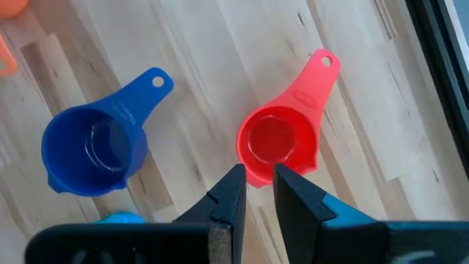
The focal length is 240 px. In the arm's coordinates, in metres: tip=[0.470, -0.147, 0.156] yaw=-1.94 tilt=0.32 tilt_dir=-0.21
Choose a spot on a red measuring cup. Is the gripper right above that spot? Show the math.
Red measuring cup: pixel (279, 130)
Spot straight below the gripper: (256, 143)
Gap right in the picture ≈ 0.026 m
Gap up in the picture ≈ 0.014 m
Picture right, in the arm's axes = (cos(yaw), sin(yaw)) = (cos(-1.94), sin(-1.94)) = (-0.361, -0.933)
Picture up, in the arm's axes = (-sin(yaw), cos(yaw)) = (0.933, -0.361)
Move = gap right * picture right + gap up * picture up = 0.026 * (-0.361, -0.933) + 0.014 * (0.933, -0.361) = (0.004, -0.029) m
New position = tip + move = (0.470, -0.147) + (0.004, -0.029) = (0.474, -0.176) m
Distance to move = sqrt(0.004^2 + (-0.029)^2) = 0.029 m
Lined up (within 0.02 m)? 0.029 >= 0.02, so no
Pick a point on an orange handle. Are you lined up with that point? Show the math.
Orange handle: pixel (9, 66)
Spot straight below the gripper: (256, 143)
Gap right in the picture ≈ -0.244 m
Gap up in the picture ≈ 0.078 m
Picture right, in the arm's axes = (cos(yaw), sin(yaw)) = (cos(-1.94), sin(-1.94)) = (-0.361, -0.933)
Picture up, in the arm's axes = (-sin(yaw), cos(yaw)) = (0.933, -0.361)
Move = gap right * picture right + gap up * picture up = -0.244 * (-0.361, -0.933) + 0.078 * (0.933, -0.361) = (0.161, 0.199) m
New position = tip + move = (0.470, -0.147) + (0.161, 0.199) = (0.631, 0.052) m
Distance to move = sqrt(0.161^2 + 0.199^2) = 0.256 m
Lined up (within 0.02 m)? 0.256 >= 0.02, so no
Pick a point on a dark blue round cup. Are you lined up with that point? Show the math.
Dark blue round cup: pixel (95, 147)
Spot straight below the gripper: (256, 143)
Gap right in the picture ≈ -0.181 m
Gap up in the picture ≈ -0.006 m
Picture right, in the arm's axes = (cos(yaw), sin(yaw)) = (cos(-1.94), sin(-1.94)) = (-0.361, -0.933)
Picture up, in the arm's axes = (-sin(yaw), cos(yaw)) = (0.933, -0.361)
Move = gap right * picture right + gap up * picture up = -0.181 * (-0.361, -0.933) + (-0.006) * (0.933, -0.361) = (0.060, 0.171) m
New position = tip + move = (0.470, -0.147) + (0.060, 0.171) = (0.530, 0.024) m
Distance to move = sqrt(0.060^2 + 0.171^2) = 0.181 m
Lined up (within 0.02 m)? 0.181 >= 0.02, so no
